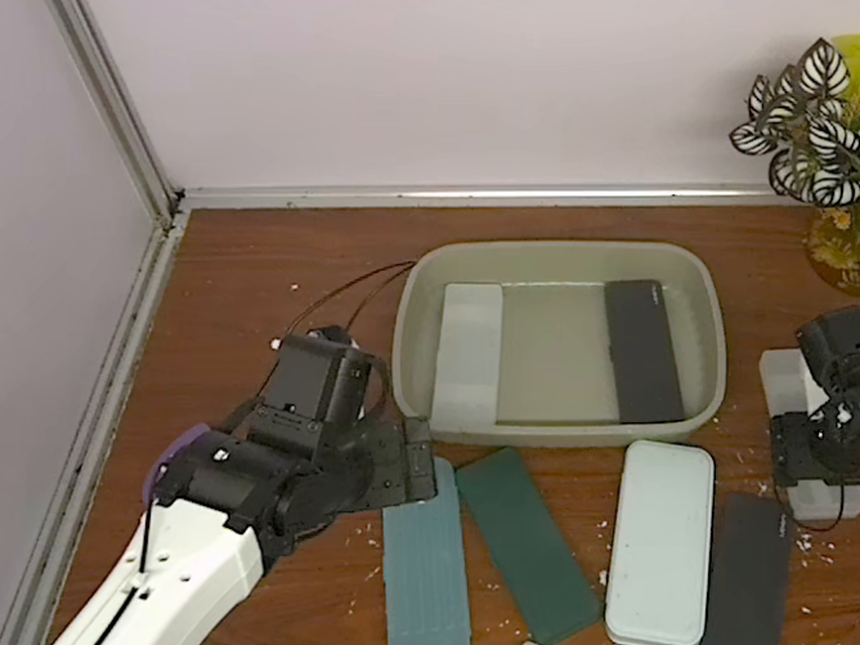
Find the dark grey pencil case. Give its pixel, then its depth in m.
(742, 630), 0.856 m
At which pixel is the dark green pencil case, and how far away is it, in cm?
(550, 594), 89.5 cm
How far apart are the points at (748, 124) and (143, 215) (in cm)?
80.0
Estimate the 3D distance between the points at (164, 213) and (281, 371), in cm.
73.7
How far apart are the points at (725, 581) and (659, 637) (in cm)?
8.6
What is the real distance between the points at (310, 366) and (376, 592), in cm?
36.9
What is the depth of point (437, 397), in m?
1.01
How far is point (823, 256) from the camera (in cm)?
114.1
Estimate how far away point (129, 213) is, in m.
1.22
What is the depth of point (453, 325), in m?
1.09
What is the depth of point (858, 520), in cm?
94.2
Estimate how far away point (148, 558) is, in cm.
50.7
